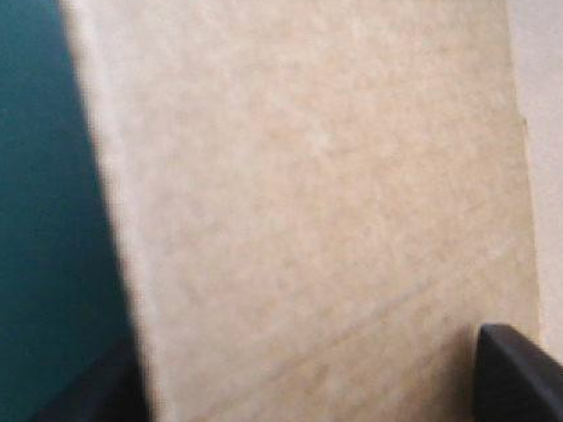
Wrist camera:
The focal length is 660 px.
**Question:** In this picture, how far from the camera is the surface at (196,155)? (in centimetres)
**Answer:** The depth is 7.4cm.

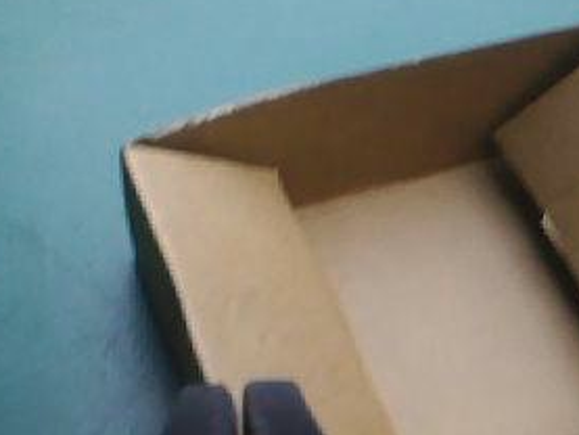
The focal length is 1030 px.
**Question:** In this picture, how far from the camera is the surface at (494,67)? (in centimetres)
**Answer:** The depth is 52.3cm.

